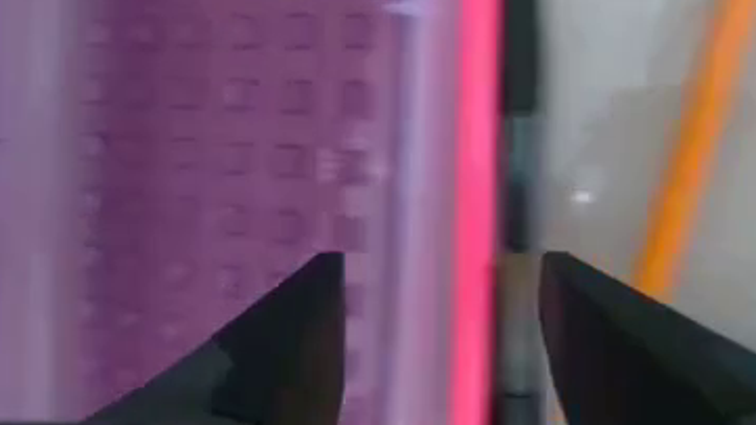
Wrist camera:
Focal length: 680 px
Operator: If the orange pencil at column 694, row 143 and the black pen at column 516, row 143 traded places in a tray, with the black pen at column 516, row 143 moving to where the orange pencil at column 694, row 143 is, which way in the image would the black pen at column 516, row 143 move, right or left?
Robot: Right
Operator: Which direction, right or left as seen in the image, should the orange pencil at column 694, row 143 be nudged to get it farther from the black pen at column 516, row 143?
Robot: Right
